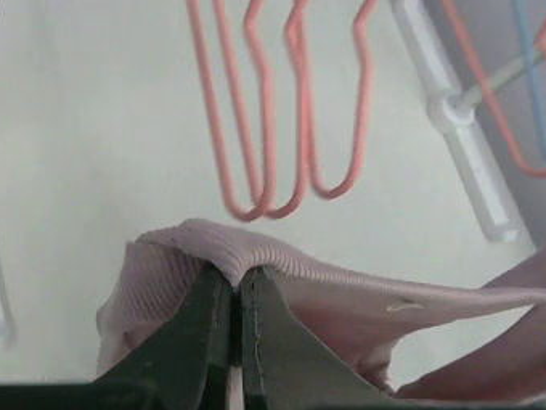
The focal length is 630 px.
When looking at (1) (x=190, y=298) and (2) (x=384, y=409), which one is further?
(1) (x=190, y=298)

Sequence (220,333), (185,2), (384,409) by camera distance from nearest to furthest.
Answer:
(384,409), (220,333), (185,2)

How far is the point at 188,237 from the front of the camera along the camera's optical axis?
149 millimetres

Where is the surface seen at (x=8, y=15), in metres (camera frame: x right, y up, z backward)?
(-0.262, 0.188, -0.600)

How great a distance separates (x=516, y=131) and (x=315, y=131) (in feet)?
1.124

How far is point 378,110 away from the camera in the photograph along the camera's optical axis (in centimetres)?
81.3

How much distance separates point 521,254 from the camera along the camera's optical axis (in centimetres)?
85.1

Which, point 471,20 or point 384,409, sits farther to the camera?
point 471,20

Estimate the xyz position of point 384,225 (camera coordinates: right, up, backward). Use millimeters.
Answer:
(130, -24, -749)

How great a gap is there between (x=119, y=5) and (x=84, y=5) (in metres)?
0.040

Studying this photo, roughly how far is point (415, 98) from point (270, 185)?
39.5 centimetres

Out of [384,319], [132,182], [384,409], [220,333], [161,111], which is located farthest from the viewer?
[161,111]

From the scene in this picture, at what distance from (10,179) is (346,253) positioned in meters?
0.361

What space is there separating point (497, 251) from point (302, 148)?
1.022 feet

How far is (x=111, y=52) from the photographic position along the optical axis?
645 millimetres

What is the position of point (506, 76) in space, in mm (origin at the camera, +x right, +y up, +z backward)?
(282, 156, -773)

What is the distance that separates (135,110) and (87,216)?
0.129 metres

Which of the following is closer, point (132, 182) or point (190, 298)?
point (190, 298)

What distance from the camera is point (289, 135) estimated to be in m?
0.725

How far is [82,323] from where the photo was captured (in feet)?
1.751

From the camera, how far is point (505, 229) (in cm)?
81.9

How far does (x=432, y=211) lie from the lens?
79.8cm

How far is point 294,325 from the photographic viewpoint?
10.3 cm
